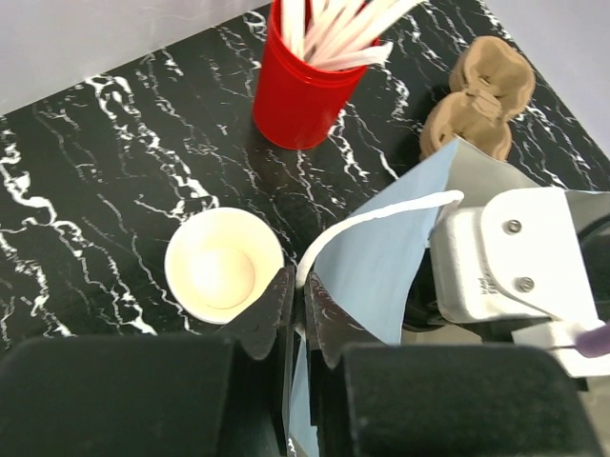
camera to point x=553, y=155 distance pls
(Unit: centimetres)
Looking through the camera, point x=553, y=155 is about 57.7 cm away.

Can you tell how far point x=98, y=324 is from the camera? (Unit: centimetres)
Relative to the camera, point x=98, y=324 sits at a depth of 37.7 cm.

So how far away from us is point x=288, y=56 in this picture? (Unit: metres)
The distance from the camera to point x=288, y=56 is 0.335 m.

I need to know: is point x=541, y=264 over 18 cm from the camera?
no

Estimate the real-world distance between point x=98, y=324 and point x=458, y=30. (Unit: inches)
The direct distance between point x=98, y=324 and point x=458, y=30 works out to 25.9 in.

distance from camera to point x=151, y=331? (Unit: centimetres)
Relative to the camera, point x=151, y=331 sits at a depth of 38.6 cm.

